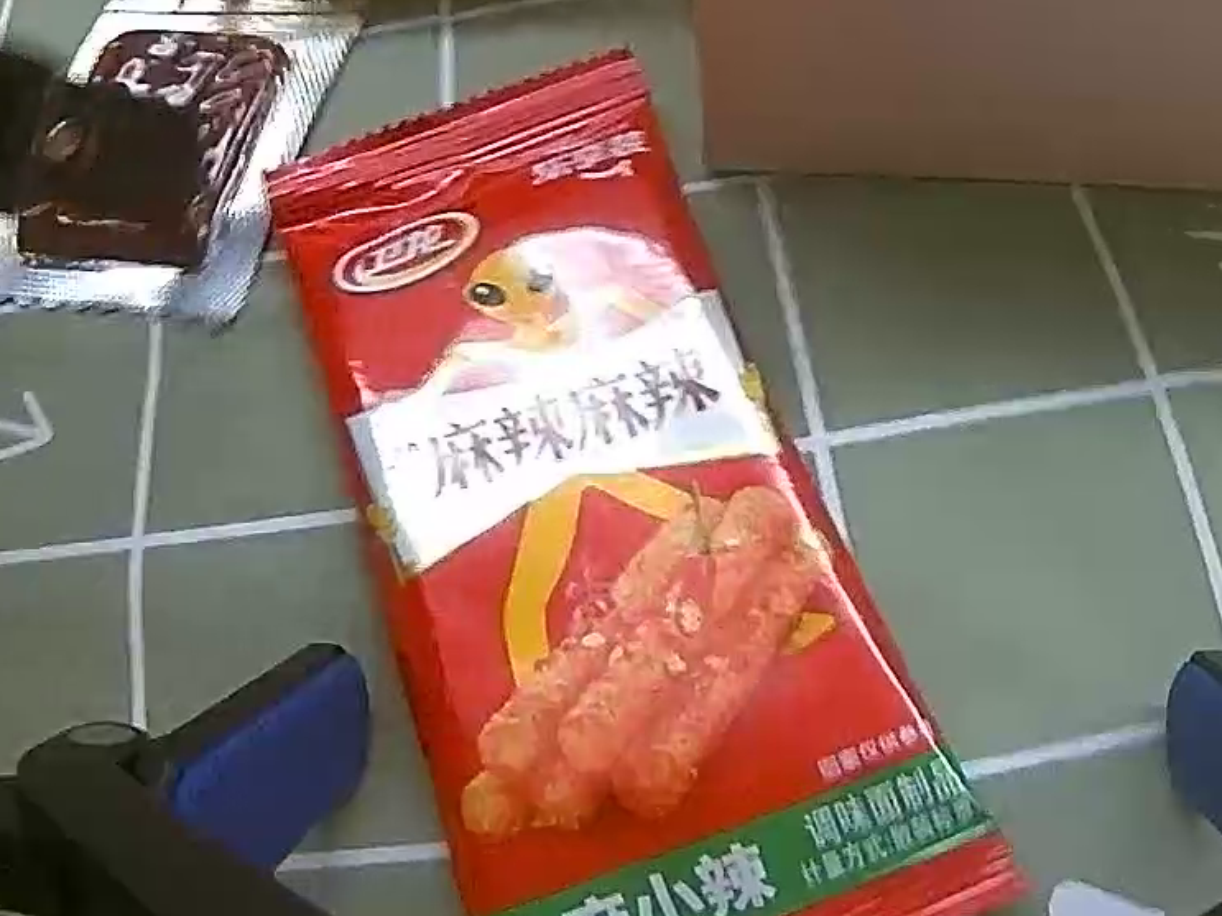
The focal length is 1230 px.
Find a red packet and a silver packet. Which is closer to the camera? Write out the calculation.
Red packet: at (689, 770), depth ≈ 13.8 cm
Silver packet: at (178, 50), depth ≈ 20.7 cm
Comparison: 13.8 < 20.7
Closer to the camera: red packet
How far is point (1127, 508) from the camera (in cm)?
16.5
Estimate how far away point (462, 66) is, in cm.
20.8
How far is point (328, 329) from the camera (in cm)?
17.1
